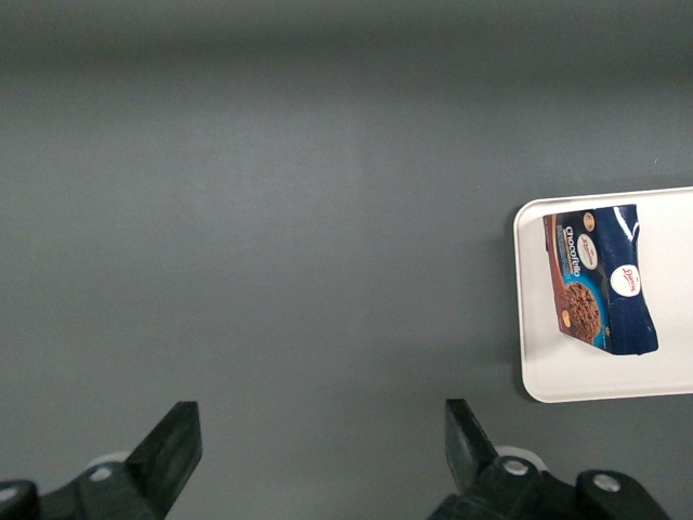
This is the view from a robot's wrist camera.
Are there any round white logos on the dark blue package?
Yes, the dark blue package has round white logos on it.
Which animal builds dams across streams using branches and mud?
The beaver
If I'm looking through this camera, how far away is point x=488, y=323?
51.7 centimetres
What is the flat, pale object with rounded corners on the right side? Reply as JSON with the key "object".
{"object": "tray"}
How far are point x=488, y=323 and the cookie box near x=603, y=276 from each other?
17.8 centimetres
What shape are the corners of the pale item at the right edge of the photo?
Its corners are rounded.
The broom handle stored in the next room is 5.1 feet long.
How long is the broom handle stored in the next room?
The broom handle is 5.1 feet long.
